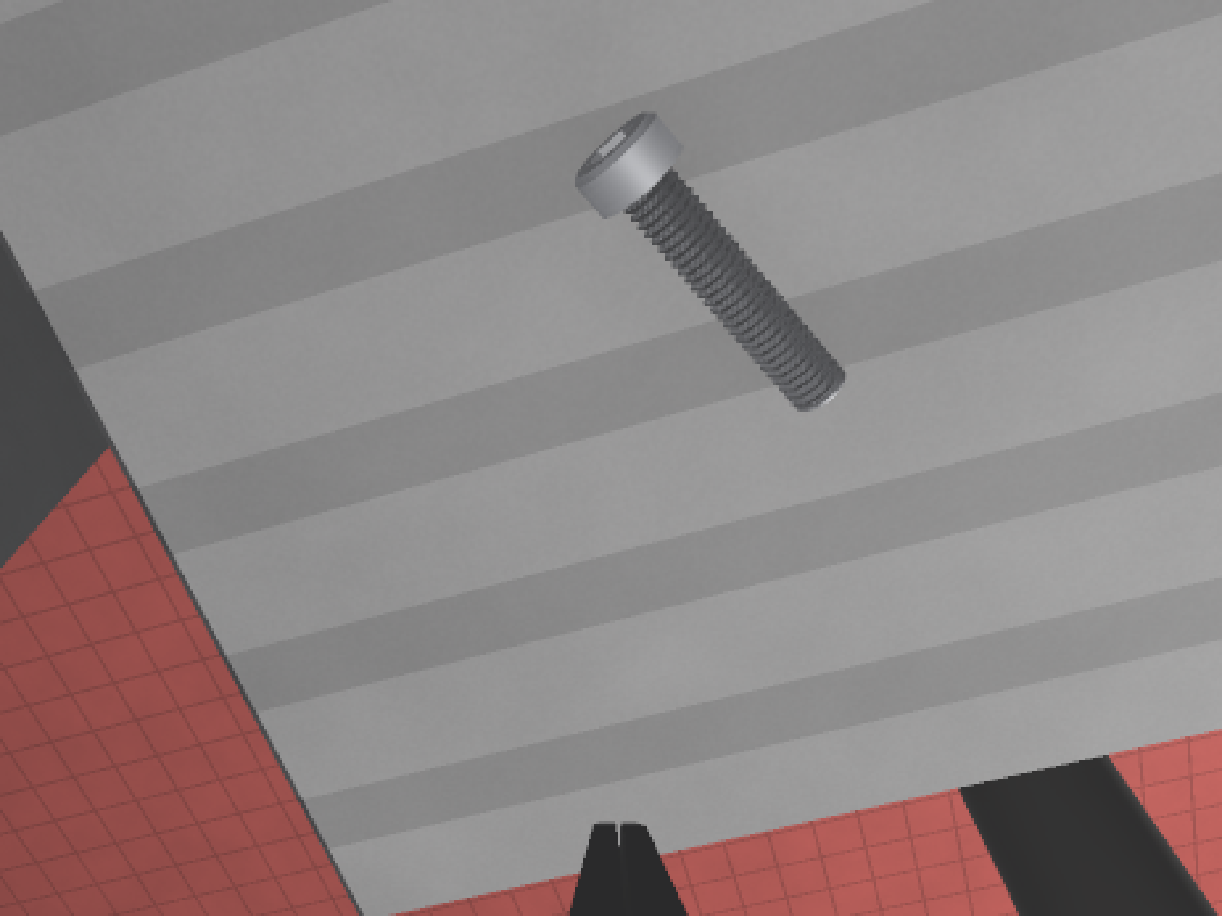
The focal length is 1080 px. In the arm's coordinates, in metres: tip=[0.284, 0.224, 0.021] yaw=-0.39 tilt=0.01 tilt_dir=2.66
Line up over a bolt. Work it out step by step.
Bolt: at (706, 257)
Where the gripper would land: (598, 614)
Error right in the image ≈ 0.010 m
Error up in the image ≈ 0.057 m
Image right, in the arm's axes = (cos(yaw), sin(yaw)) = (cos(-0.39), sin(-0.39)) = (0.925, -0.380)
Image up, in the arm's axes = (-sin(yaw), cos(yaw)) = (0.380, 0.925)
Move = error right × image right + error up × image up = 0.010 × (0.925, -0.380) + 0.057 × (0.380, 0.925) = (0.031, 0.049) m
Target = tip + move = (0.284, 0.224) + (0.031, 0.049) = (0.315, 0.273) m
Distance to move = √(0.031² + 0.049²) = 0.058 m
Lined up already (within 0.02 m)? 0.058 ≥ 0.02, so no
